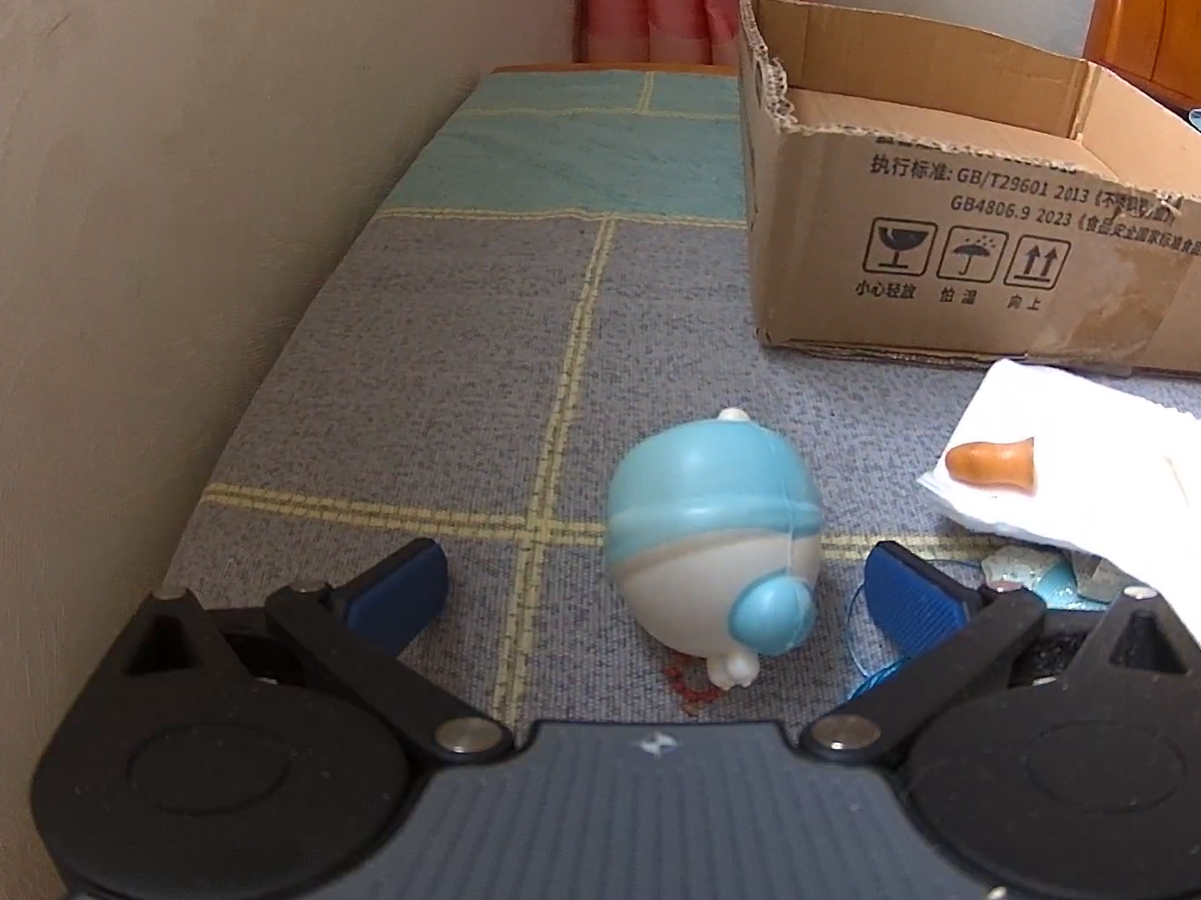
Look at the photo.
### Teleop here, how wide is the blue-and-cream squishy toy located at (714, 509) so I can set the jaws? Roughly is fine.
4 cm wide.

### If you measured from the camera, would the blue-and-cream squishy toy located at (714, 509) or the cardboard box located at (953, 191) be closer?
Should be the blue-and-cream squishy toy.

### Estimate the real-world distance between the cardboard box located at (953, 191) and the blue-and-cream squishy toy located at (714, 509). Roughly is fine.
My estimate is 11 cm.

